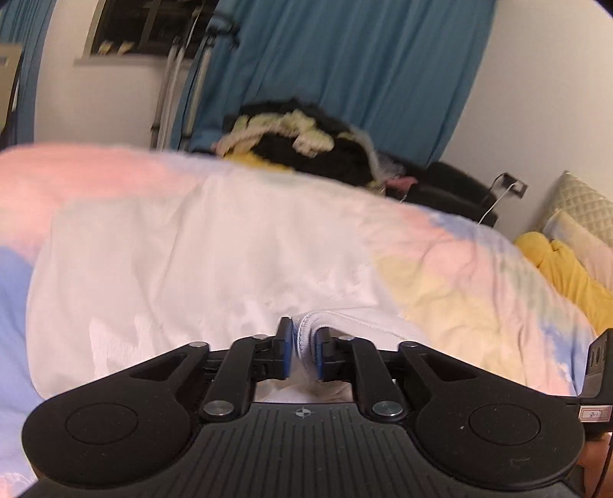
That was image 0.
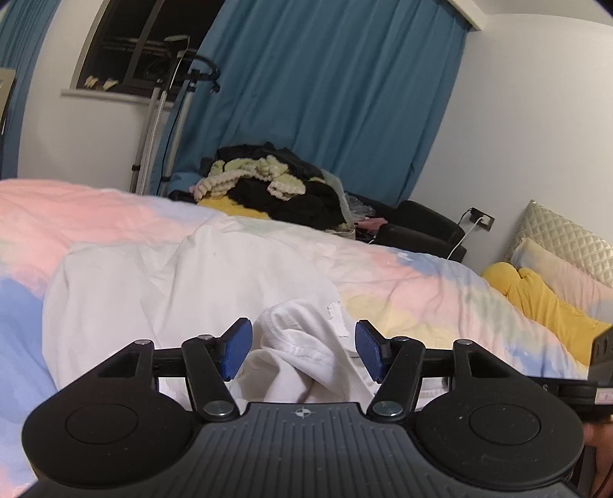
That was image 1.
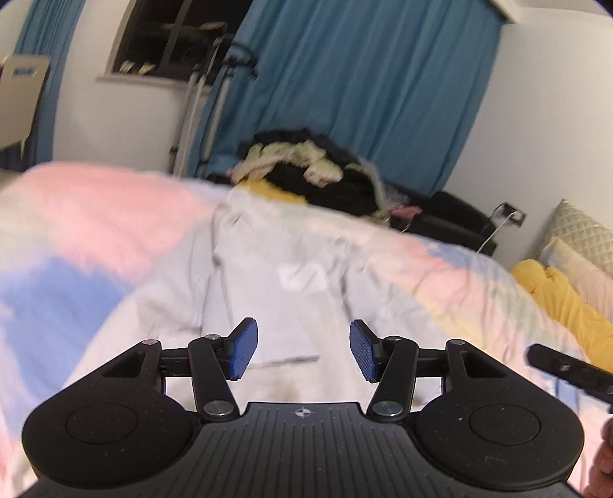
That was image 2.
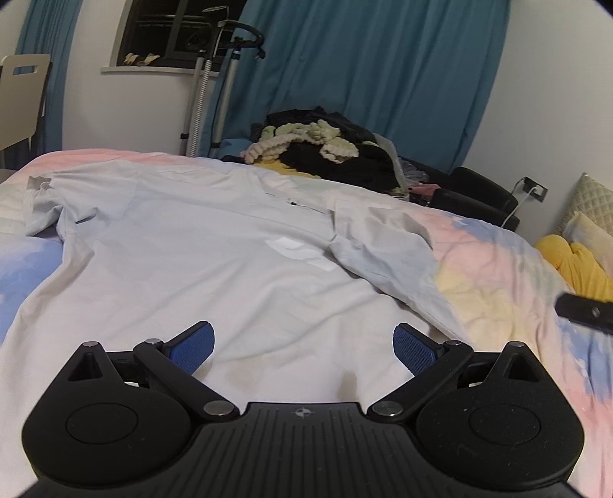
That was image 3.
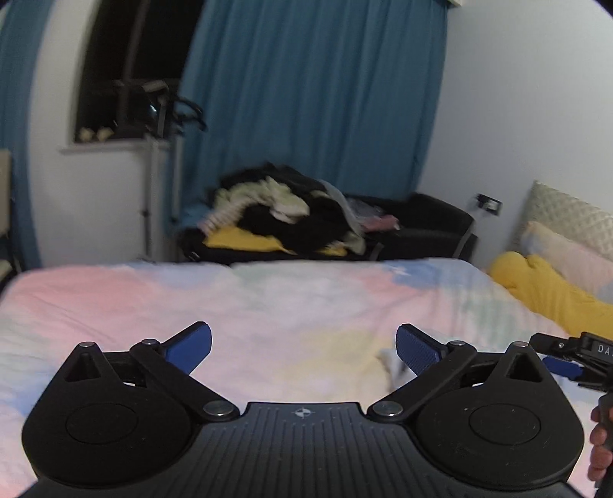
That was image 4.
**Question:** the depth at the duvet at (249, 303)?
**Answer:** around 59.5 cm

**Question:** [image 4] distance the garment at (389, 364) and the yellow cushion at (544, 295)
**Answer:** around 82.4 cm

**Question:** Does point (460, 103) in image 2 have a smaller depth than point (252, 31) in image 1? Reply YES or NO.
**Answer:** NO

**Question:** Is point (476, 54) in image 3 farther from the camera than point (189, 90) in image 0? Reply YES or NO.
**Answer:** YES

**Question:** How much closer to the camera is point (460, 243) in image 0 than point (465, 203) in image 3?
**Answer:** 49.3 cm

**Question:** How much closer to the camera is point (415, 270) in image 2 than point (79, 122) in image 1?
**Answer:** 46.0 cm

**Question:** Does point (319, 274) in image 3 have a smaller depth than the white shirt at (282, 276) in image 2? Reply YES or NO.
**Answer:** YES

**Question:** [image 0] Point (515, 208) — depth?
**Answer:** around 128.3 cm

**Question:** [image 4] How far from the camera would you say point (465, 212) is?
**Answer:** around 155.6 cm

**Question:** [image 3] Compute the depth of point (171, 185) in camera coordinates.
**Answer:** around 40.4 cm

